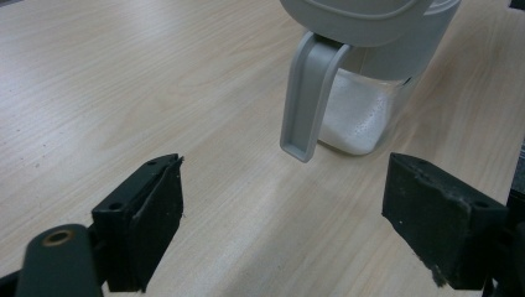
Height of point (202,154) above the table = 0.0 cm
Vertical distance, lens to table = 15.6 cm
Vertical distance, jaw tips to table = 6.5 cm
